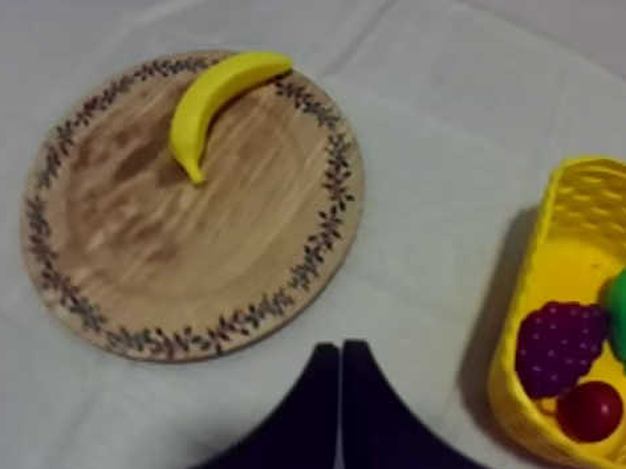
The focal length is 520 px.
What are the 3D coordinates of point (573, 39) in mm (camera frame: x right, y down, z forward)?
(314, -243, 540)

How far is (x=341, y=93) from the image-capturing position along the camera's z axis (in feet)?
1.600

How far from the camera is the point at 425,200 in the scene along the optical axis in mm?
436

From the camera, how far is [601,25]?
54.8cm

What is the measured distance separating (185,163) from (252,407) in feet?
0.684

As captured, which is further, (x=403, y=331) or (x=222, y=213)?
(x=222, y=213)

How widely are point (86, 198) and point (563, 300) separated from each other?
423mm

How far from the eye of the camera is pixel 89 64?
509 mm

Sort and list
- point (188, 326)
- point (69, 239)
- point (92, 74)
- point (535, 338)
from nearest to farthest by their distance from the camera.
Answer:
point (535, 338) → point (188, 326) → point (69, 239) → point (92, 74)

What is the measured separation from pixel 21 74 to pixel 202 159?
0.273 m

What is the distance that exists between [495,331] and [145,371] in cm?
27.5

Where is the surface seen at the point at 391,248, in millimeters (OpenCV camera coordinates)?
(64, 11, 416)

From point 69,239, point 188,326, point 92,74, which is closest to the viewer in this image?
point 188,326

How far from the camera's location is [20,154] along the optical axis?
457 millimetres

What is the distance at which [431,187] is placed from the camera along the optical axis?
1.451ft

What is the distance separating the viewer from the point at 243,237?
1.359 feet

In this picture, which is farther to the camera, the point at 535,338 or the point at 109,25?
the point at 109,25

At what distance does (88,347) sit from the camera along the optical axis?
37.4 cm

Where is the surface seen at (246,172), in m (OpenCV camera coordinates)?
(-0.058, -0.053, 0.442)

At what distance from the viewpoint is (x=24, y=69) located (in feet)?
1.673

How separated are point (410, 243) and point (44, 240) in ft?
1.034

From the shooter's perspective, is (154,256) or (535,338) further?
(154,256)

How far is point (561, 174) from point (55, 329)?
0.409 m
